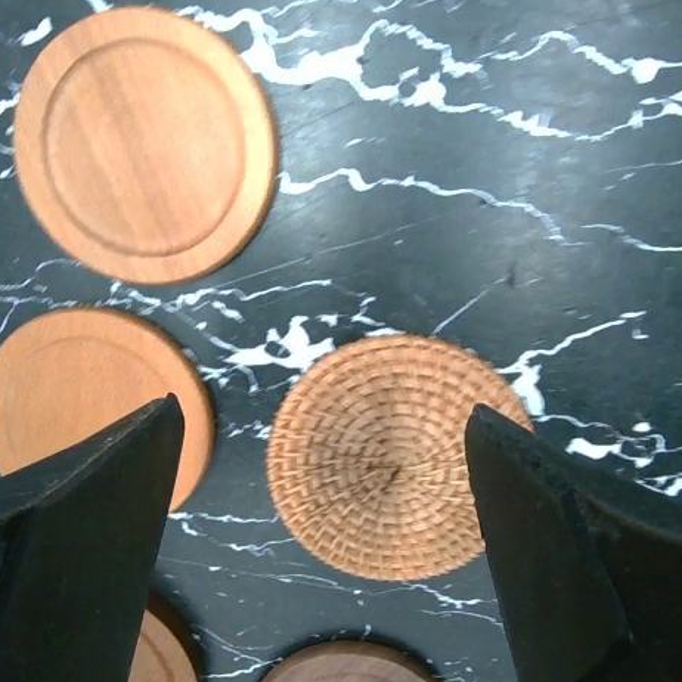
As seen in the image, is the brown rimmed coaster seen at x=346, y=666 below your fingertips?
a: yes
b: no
a: yes

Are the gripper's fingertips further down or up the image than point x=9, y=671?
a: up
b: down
a: up

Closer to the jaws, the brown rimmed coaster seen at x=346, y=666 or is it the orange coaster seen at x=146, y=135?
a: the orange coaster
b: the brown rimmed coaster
a: the orange coaster

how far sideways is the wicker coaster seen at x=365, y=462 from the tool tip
right 0.016 m

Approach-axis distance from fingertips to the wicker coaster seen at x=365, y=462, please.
0.023 m

